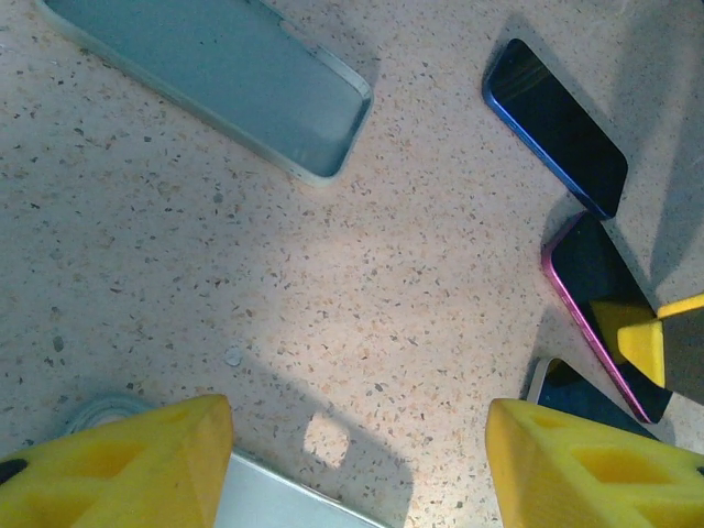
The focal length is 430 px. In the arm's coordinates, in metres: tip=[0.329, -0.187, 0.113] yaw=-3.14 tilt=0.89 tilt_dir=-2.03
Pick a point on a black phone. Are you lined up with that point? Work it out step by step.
Black phone: at (558, 387)
Where the gripper would land, going straight down: (241, 407)
Offset right in the picture ≈ 0.184 m
Offset up in the picture ≈ 0.011 m
Picture right, in the arm's axes = (cos(yaw), sin(yaw)) = (cos(-3.14), sin(-3.14)) = (-1.000, -0.002)
Picture up, in the arm's axes = (-sin(yaw), cos(yaw)) = (0.002, -1.000)
Move = offset right * picture right + offset up * picture up = 0.184 * (-1.000, -0.002) + 0.011 * (0.002, -1.000) = (-0.184, -0.011) m
Target = tip + move = (0.329, -0.187) + (-0.184, -0.011) = (0.145, -0.198) m
Distance to move = sqrt((-0.184)^2 + (-0.011)^2) = 0.184 m
Lined up (within 0.02 m)? 0.184 >= 0.02, so no
